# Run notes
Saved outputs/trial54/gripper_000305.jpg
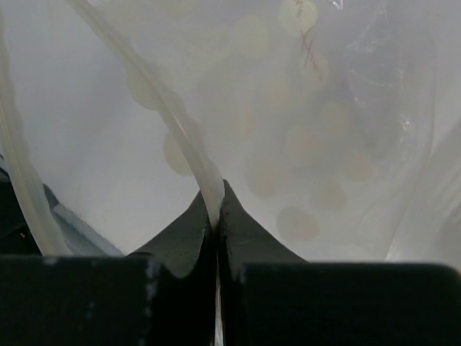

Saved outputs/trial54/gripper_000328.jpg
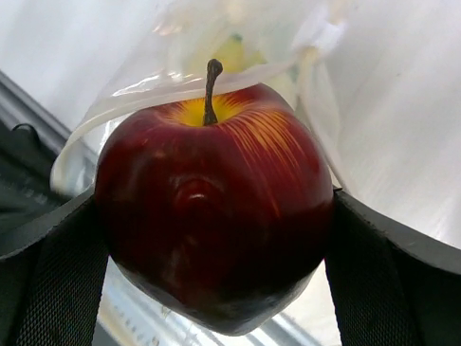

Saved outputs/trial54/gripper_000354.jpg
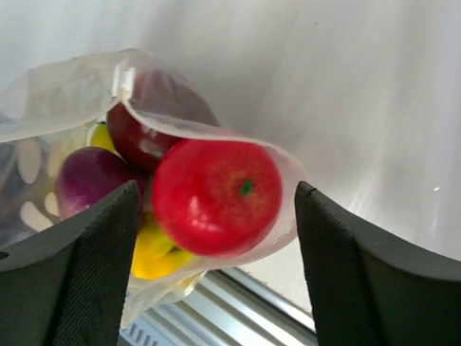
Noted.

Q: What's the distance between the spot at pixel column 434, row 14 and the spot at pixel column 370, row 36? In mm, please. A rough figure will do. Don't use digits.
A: Forty-eight millimetres
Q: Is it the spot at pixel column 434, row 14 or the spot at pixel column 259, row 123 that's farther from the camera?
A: The spot at pixel column 259, row 123
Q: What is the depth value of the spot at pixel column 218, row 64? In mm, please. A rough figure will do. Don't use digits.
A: Three hundred sixty-nine millimetres
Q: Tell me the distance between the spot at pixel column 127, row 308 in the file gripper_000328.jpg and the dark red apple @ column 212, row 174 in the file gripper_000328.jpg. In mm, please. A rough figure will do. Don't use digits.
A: Three hundred sixty-eight millimetres
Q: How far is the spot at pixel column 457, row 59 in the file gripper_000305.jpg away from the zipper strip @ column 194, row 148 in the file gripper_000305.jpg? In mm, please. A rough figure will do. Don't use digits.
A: Two hundred twenty-six millimetres
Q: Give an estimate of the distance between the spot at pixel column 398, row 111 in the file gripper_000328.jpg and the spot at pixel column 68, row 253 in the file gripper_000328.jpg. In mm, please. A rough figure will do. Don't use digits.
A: Three hundred millimetres
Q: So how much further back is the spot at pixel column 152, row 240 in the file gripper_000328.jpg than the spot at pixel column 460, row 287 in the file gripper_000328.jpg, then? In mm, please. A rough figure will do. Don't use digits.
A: Forty-eight millimetres
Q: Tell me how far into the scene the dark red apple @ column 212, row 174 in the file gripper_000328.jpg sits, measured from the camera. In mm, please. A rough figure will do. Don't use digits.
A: One hundred eight millimetres
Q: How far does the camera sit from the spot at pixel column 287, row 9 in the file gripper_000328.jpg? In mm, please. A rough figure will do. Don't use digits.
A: Three hundred thirty-seven millimetres
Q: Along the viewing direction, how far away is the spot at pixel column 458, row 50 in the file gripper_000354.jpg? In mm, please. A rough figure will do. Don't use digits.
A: Two hundred seventy-three millimetres
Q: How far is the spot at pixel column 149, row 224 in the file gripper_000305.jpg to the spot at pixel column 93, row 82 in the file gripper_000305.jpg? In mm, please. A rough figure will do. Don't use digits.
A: One hundred forty-eight millimetres
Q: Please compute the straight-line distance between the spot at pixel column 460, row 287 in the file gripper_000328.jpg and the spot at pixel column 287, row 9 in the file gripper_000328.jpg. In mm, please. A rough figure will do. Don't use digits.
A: Three hundred nineteen millimetres
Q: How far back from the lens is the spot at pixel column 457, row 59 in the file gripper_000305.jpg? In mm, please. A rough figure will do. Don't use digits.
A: Two hundred ninety-nine millimetres
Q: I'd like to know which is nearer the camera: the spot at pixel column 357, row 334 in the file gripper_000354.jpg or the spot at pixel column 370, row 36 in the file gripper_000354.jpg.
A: The spot at pixel column 357, row 334 in the file gripper_000354.jpg
